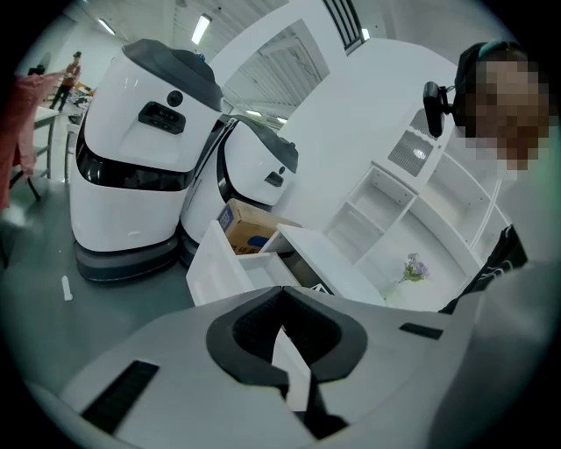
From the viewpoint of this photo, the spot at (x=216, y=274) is 22 cm away.
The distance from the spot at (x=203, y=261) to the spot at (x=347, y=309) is 28 cm.
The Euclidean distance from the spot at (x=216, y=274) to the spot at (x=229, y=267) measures 4 cm.
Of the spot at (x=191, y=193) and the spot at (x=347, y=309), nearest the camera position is the spot at (x=347, y=309).
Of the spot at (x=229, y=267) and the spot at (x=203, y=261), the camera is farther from the spot at (x=203, y=261).
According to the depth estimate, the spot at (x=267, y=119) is 409 cm from the camera.
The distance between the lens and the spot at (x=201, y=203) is 72 cm.
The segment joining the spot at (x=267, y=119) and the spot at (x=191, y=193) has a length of 490 cm.
